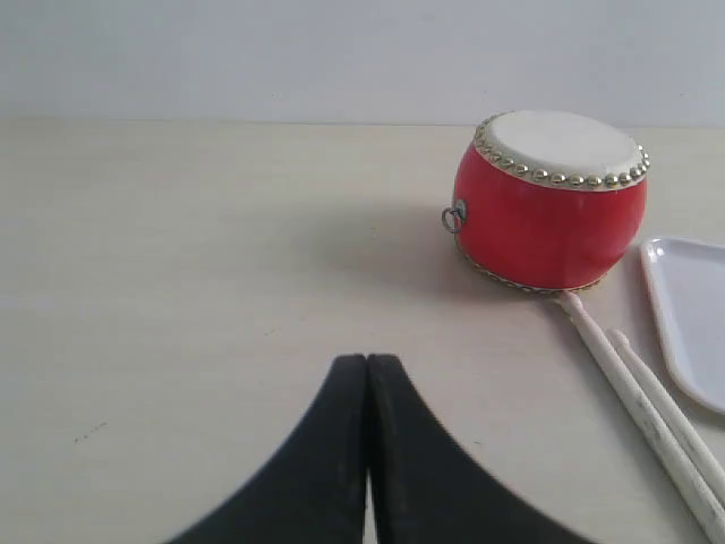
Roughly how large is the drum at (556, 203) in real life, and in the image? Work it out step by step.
Physical size ≈ 13.2 cm
Edge pixels: (459, 169), (635, 231)
Size in the image = √((635 − 459)² + (231 − 169)²) = 187 px
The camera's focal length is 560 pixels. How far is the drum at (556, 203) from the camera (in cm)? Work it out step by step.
Depth = focal length × physical size ÷ size in the image = 560 × 13.2 ÷ 187 = 39.5 cm
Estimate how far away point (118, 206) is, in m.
0.49
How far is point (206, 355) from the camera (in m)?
0.35
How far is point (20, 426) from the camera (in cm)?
30.6
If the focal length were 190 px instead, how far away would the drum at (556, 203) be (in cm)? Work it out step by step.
Depth = focal length × physical size ÷ size in the image = 190 × 13.2 ÷ 187 = 13.4 cm
